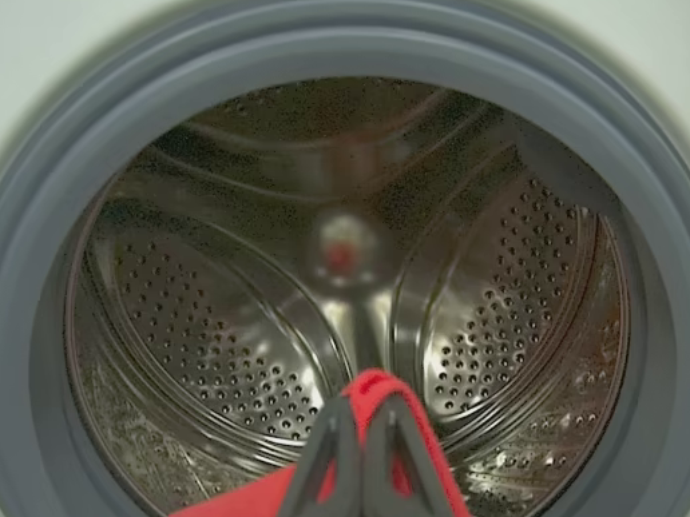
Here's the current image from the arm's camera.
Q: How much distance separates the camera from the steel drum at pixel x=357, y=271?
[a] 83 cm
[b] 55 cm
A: b
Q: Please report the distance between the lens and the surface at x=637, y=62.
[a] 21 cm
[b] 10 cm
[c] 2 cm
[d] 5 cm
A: a
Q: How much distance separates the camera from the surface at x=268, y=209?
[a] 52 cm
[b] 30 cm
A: a
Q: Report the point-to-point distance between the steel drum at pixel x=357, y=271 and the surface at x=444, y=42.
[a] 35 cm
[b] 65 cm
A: a
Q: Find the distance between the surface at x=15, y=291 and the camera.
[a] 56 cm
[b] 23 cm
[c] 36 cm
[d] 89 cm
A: b
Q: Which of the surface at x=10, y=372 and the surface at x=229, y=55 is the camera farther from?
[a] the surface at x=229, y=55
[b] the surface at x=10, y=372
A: b
